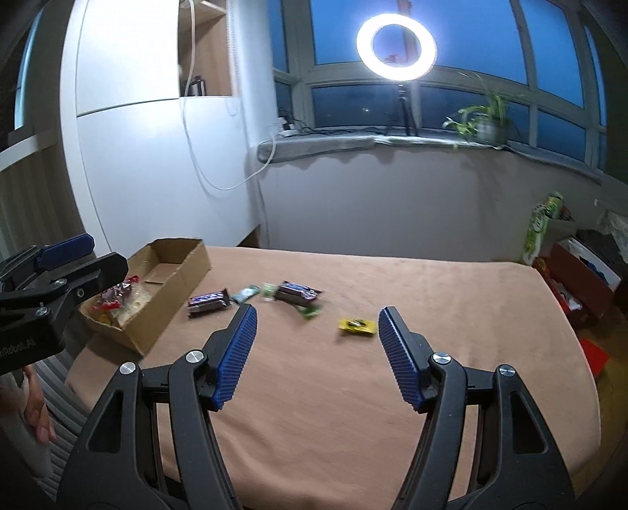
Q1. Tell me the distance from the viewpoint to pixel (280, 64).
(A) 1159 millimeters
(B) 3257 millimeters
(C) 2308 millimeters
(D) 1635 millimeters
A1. (A)

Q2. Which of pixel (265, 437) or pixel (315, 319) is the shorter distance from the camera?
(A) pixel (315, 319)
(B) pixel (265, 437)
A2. (B)

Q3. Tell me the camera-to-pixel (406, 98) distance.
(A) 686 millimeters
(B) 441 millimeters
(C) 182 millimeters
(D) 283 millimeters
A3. (A)

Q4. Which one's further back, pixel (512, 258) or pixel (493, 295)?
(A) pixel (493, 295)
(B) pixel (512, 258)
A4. (B)

